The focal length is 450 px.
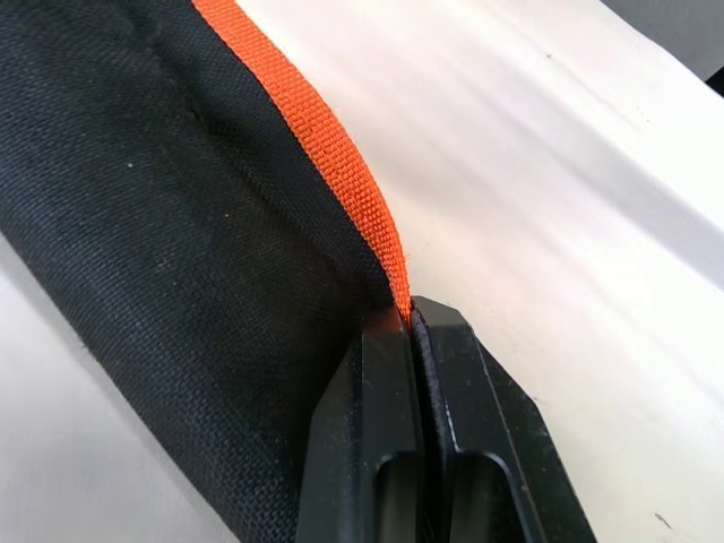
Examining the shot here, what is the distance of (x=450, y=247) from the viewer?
12.7cm

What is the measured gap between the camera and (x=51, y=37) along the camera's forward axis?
8.9cm

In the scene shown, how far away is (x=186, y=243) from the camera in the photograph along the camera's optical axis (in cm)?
8.2

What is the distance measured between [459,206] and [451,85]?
67mm

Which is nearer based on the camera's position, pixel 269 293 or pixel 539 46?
pixel 269 293

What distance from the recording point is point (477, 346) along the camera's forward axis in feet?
0.232

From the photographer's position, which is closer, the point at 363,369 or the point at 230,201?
the point at 363,369

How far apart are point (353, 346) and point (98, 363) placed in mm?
46

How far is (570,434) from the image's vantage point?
10.8 centimetres

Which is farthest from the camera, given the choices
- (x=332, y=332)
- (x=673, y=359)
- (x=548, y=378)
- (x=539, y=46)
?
(x=539, y=46)

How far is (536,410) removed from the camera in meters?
0.064

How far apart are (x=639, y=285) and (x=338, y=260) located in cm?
12.6

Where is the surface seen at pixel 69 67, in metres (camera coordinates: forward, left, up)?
(0.088, 0.059, 0.041)

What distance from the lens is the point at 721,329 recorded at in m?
0.173

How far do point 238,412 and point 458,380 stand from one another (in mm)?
35

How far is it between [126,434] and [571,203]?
0.542ft

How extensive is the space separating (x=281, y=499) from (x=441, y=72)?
0.555ft

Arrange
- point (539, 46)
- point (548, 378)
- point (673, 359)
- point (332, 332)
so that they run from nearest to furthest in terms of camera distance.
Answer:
point (332, 332), point (548, 378), point (673, 359), point (539, 46)

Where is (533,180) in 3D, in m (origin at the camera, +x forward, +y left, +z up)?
(0.169, -0.066, 0.034)

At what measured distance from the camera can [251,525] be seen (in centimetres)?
6.5

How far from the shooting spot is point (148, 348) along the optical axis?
0.073 metres

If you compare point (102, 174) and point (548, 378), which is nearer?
point (102, 174)

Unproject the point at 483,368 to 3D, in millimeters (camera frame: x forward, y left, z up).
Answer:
(67, -18, -15)
